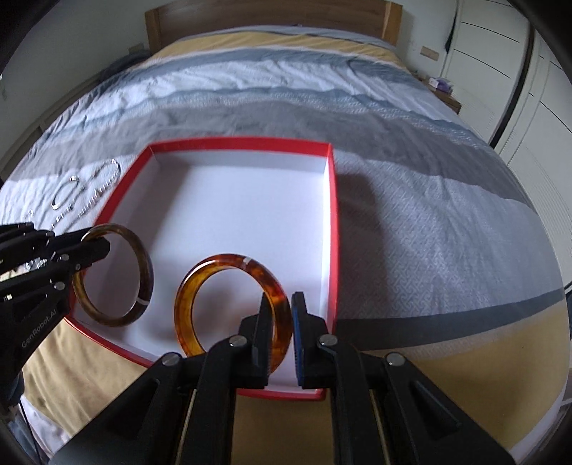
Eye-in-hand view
<question>How far into the scene is the surface at (453, 192), counting from the camera, in centimeters? No need to be exact. Just the number.</question>
<answer>22</answer>
<question>Please tell me the depth of the surface at (433, 335) as seen from the camera. Use centimeters. No need to be exact. Just the number.</question>
<answer>13</answer>
<question>Is it the case that the surface at (182, 310) is closer to the camera than the surface at (260, 134)?</question>
<answer>Yes.</answer>
<question>The surface at (197, 90) or the surface at (271, 419), farther from camera?</question>
<answer>surface at (197, 90)</answer>
<question>Roughly how far is the surface at (260, 134) from the surface at (433, 335) in the actual scene, in centimeters? No need to be exact. Just the number.</question>
<answer>29</answer>
<question>Camera-to-surface at (102, 169) range, in centimeters? No need to be exact. Just the number.</question>
<answer>24</answer>
